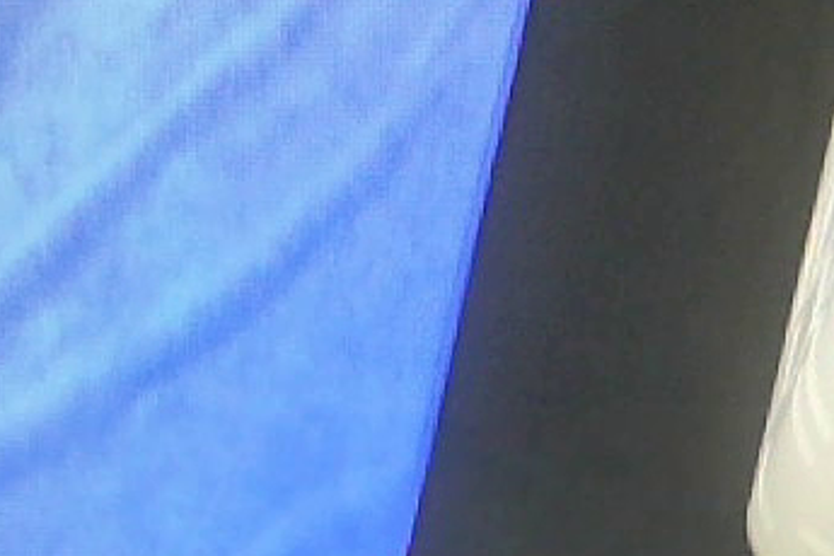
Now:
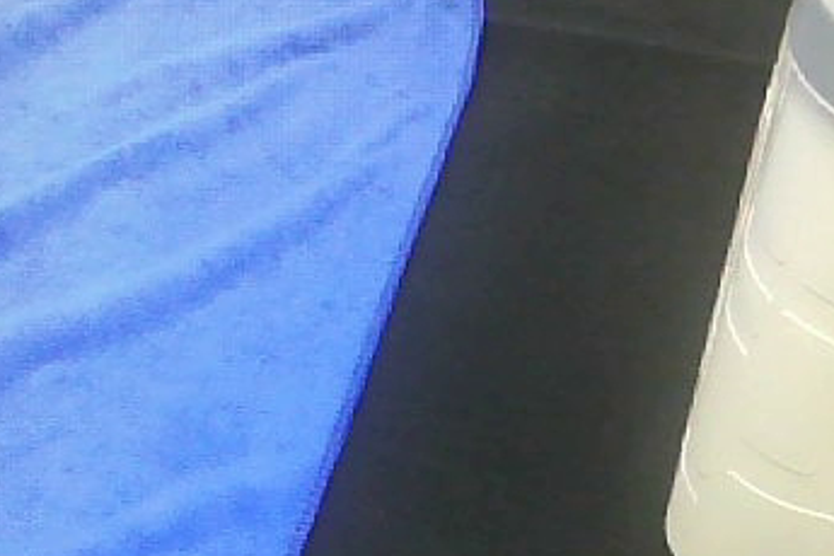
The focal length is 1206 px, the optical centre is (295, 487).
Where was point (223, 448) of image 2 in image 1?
[320, 468]
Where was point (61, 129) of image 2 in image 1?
[114, 77]
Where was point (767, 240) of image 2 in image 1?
[825, 401]
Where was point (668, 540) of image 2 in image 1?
[747, 539]
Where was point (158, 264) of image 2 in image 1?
[233, 251]
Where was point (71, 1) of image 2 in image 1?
out of view
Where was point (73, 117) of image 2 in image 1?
[124, 57]
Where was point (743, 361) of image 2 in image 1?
[808, 472]
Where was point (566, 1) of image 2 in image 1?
out of view
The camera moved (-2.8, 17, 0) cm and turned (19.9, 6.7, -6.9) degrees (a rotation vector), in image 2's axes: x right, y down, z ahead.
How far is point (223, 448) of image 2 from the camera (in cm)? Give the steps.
Same point in image 1: (320, 468)
Lens distortion: small
Corrected for the turn = (320, 468) rotated by (-19.9, -6.7, 6.9) degrees = (151, 897)
Parallax in y = 897 - 448 = 449 px
Pixels from centre = 897 - 487 = 410 px
Depth = (focal length × move down - pixels from centre × move ahead) / parallax = (1206 × 17 - 410 × 0) / 449 = (20502 - 0) / 449 = 20502 / 449 = 45.7 cm
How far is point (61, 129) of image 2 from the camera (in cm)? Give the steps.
Same point in image 1: (114, 77)
Lens distortion: small
Corrected for the turn = (114, 77) rotated by (-19.9, -6.7, 6.9) degrees = (5, 480)
Parallax in y = 480 - 129 = 351 px
Pixels from centre = 480 - 487 = -7 px
Depth = (focal length × move down - pixels from centre × move ahead) / parallax = (1206 × 17 - (-7) × 0) / 351 = (20502 - 0) / 351 = 20502 / 351 = 58.4 cm
